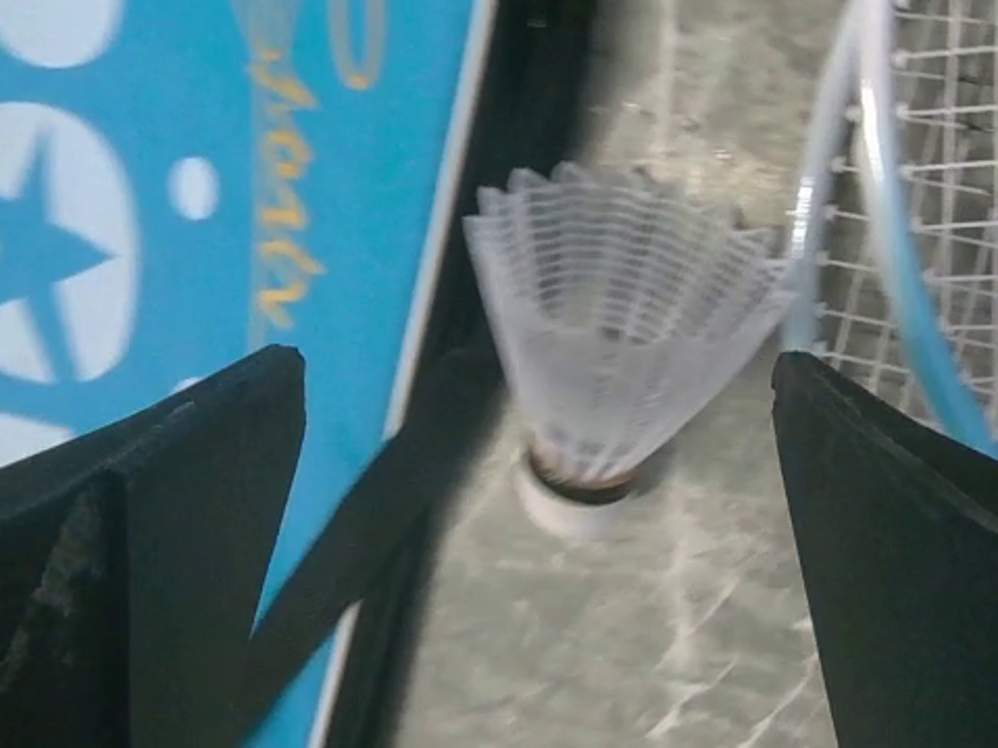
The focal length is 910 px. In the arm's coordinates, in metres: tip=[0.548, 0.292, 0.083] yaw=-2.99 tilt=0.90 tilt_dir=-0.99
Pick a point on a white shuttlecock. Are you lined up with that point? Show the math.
White shuttlecock: pixel (634, 290)
Going straight down, the gripper lands at: (562, 359)
Gap right in the picture ≈ -0.009 m, ignoring height (the point only appears right of the landing spot because of the viewpoint)
Gap up in the picture ≈ 0.005 m
Picture right, in the arm's axes = (cos(yaw), sin(yaw)) = (cos(-2.99), sin(-2.99)) = (-0.989, -0.151)
Picture up, in the arm's axes = (-sin(yaw), cos(yaw)) = (0.151, -0.989)
Move = gap right × picture right + gap up × picture up = -0.009 × (-0.989, -0.151) + 0.005 × (0.151, -0.989) = (0.010, -0.004) m
Goal = tip + move = (0.548, 0.292) + (0.010, -0.004) = (0.558, 0.288) m
Distance to move = √(0.010² + (-0.004)²) = 0.011 m
Lined up (within 0.02 m)? 0.011 < 0.02, so yes
